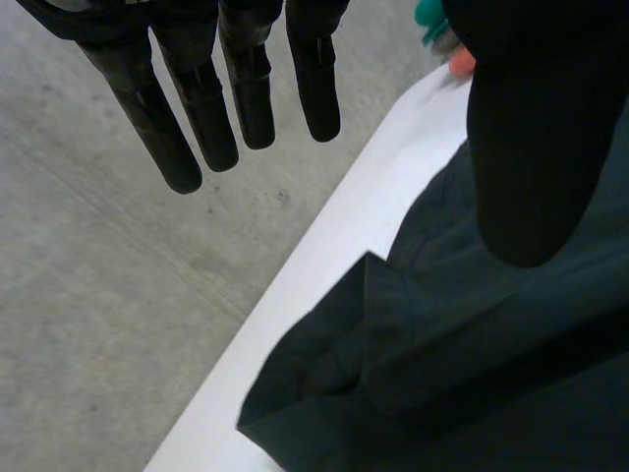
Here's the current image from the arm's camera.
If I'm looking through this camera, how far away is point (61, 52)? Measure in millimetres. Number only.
543
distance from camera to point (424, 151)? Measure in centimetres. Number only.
53.2
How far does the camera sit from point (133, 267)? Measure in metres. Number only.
0.541
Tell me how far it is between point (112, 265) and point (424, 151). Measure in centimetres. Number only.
45.7
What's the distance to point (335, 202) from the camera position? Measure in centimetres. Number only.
69.6
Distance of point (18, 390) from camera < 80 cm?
yes
